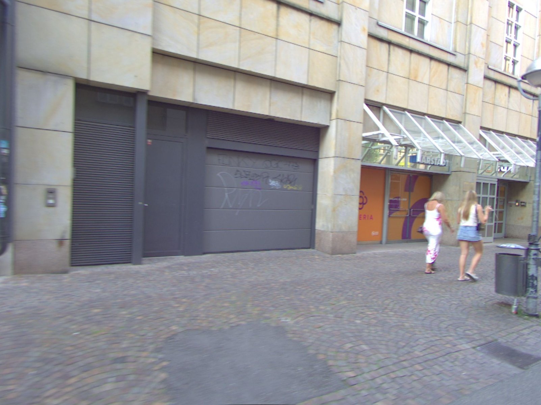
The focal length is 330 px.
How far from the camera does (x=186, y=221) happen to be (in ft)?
23.3

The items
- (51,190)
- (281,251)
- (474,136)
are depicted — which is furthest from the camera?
(474,136)

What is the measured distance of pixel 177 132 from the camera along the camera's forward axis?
689 cm

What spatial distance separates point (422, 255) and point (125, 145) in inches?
251

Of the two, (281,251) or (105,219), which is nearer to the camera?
(105,219)

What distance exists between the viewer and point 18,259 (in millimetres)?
5069

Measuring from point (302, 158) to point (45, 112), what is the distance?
5626mm

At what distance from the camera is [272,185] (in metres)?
8.28

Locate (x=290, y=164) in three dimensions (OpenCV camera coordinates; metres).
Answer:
(0.51, -0.93, 8.52)

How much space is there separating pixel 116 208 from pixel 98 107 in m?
1.75

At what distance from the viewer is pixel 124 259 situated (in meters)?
6.19

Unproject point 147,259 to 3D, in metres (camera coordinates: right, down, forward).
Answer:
(-2.44, 1.08, 6.53)

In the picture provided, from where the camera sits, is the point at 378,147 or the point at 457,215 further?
the point at 378,147

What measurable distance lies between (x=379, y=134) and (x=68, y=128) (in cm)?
744

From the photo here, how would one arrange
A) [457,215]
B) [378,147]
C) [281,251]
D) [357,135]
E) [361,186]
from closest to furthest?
[457,215]
[281,251]
[357,135]
[378,147]
[361,186]

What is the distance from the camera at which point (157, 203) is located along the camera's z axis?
267 inches

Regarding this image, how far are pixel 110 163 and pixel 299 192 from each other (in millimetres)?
4581

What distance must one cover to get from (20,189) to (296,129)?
5800mm

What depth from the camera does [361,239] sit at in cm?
1029

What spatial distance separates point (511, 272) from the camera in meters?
5.00

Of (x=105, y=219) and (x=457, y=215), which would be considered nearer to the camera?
(x=105, y=219)

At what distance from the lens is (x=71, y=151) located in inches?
222

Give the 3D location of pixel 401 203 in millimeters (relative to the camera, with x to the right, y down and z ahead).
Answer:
(4361, 31, 11173)
